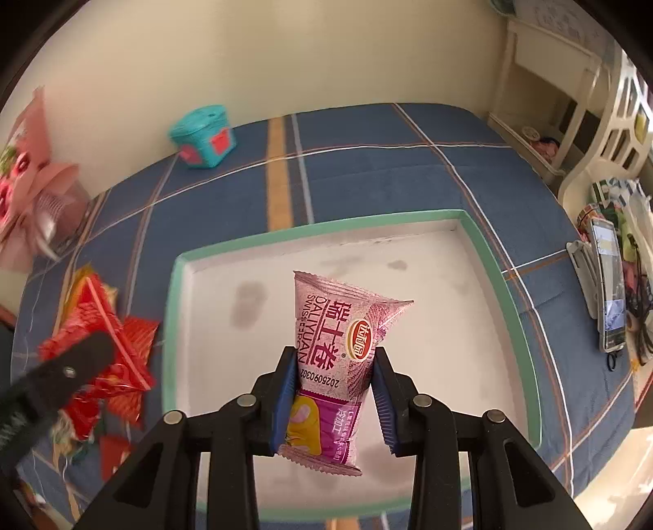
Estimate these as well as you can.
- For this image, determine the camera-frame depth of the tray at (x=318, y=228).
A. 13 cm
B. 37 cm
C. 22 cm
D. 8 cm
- C
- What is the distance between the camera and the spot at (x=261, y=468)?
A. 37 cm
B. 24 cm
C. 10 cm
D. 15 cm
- D
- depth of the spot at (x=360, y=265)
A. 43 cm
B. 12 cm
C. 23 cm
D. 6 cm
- C
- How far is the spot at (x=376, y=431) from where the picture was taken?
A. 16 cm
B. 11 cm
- A
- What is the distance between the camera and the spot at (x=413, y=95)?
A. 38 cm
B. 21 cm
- A
